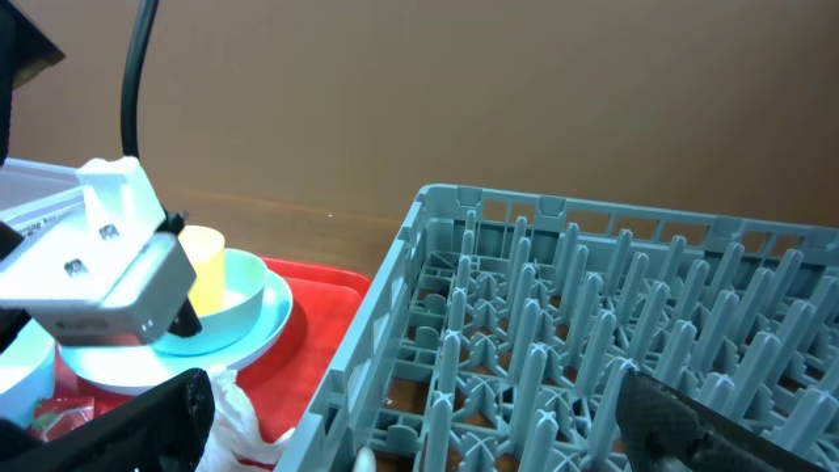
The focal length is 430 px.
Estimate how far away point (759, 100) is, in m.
0.497
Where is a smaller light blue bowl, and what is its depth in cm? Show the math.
Location: (226, 325)
Endpoints: (187, 355), (261, 260)
Size in the image = sqrt((261 - 187)^2 + (355 - 260)^2) = 120 px
True size: about 10.0 cm
Depth = focal length * true size / size in the image = 430 * 10.0 / 120 = 35.8 cm
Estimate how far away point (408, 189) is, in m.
0.636
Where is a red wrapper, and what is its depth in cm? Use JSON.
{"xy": [62, 413], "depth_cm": 28.3}
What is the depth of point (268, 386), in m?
0.331
